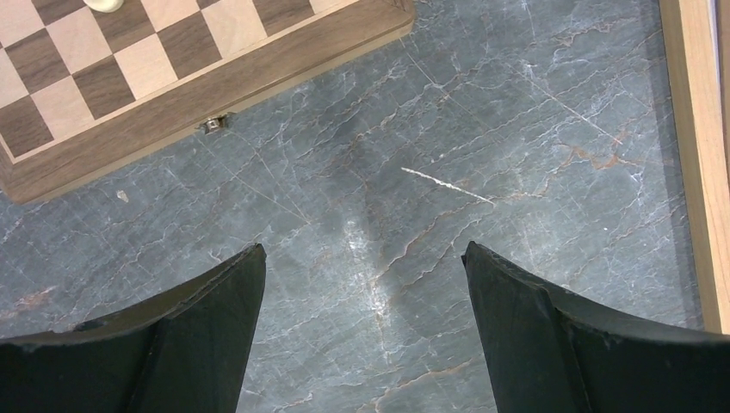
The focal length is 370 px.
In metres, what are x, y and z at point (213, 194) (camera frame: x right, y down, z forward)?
(-0.112, -0.009, 0.262)

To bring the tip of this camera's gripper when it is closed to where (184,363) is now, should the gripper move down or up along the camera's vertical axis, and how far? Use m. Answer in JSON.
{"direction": "down", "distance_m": 0.017}

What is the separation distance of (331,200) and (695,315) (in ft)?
0.874

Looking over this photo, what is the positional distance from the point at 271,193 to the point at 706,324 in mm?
316

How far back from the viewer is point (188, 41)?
222mm

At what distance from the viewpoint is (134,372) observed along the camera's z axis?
2.63 inches

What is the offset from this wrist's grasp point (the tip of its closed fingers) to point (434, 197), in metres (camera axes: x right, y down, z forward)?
(0.045, -0.026, 0.105)

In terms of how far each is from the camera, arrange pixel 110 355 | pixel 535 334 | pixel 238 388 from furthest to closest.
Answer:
1. pixel 238 388
2. pixel 535 334
3. pixel 110 355

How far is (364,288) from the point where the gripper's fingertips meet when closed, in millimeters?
125

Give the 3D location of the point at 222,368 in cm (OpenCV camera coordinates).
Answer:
(-4.2, 4.6, 10.5)

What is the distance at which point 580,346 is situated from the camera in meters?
0.070

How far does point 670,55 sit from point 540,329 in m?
0.235

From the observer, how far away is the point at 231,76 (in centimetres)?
22.4

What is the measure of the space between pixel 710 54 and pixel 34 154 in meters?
0.423

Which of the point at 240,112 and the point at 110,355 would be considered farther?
the point at 240,112

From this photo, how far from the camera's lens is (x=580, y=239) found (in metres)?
0.254

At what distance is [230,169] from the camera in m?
0.259

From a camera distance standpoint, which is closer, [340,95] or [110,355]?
[110,355]

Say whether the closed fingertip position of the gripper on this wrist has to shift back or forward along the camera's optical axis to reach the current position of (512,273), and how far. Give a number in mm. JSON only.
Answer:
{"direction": "back", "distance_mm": 39}

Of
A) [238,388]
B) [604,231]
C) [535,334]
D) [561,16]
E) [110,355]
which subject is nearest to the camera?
[110,355]

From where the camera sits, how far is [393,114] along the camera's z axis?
0.811 ft

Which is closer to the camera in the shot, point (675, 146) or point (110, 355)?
point (110, 355)

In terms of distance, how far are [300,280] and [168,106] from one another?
14.3cm

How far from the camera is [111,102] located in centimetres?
23.0

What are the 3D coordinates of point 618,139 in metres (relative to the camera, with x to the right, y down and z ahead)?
(0.162, -0.045, 0.242)

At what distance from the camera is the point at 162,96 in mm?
228

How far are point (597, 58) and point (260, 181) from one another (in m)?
0.235
